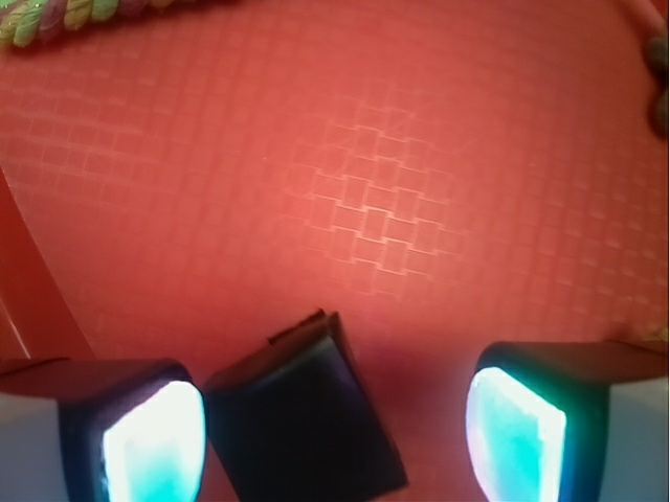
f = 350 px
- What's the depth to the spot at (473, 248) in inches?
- 4.5 inches
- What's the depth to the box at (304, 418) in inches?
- 3.2 inches
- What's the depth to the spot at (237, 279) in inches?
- 4.2 inches
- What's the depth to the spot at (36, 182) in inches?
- 4.0 inches
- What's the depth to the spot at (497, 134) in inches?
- 4.5 inches
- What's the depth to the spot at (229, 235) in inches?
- 4.2 inches
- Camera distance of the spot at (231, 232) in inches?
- 4.2 inches
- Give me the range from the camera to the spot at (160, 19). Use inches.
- 4.1 inches
